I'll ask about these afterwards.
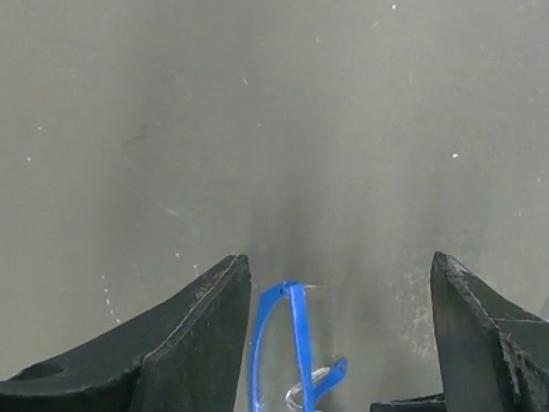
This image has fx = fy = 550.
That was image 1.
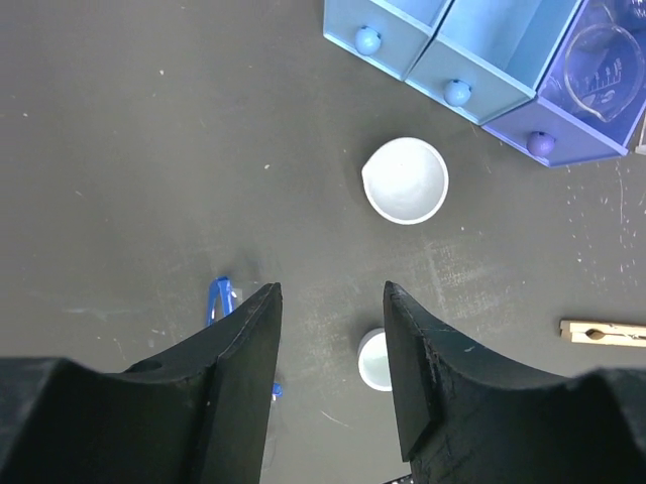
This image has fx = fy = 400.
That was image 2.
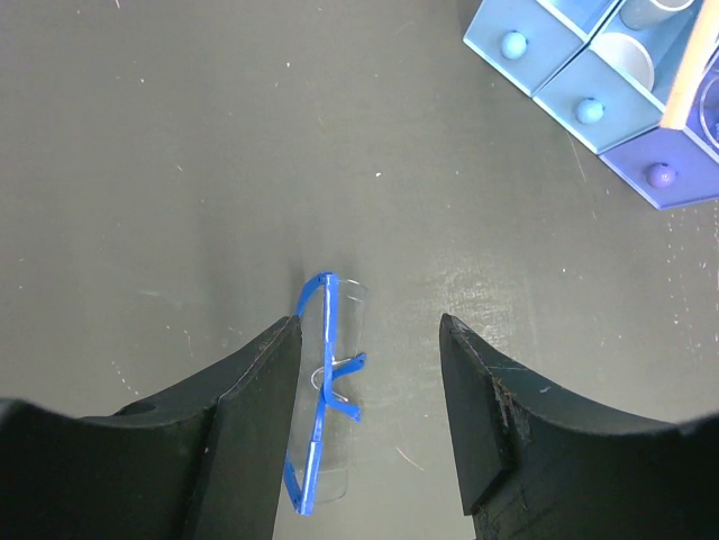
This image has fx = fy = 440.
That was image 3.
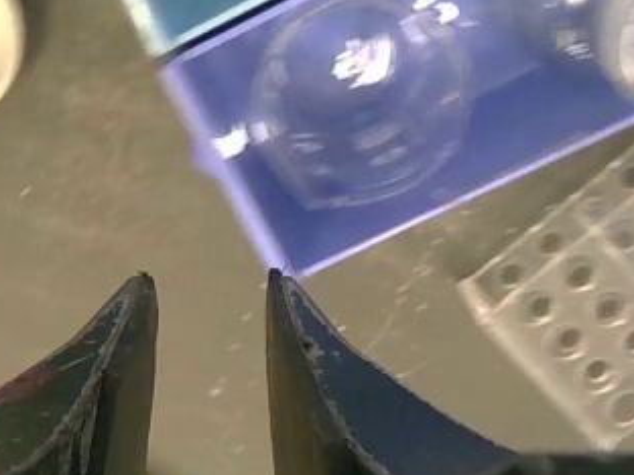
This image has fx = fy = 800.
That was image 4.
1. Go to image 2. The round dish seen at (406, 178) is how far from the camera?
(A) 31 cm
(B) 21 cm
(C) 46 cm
(A)
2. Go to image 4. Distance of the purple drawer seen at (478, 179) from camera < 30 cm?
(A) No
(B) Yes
(B)
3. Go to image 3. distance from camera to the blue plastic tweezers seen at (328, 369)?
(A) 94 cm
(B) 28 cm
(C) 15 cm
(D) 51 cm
(B)
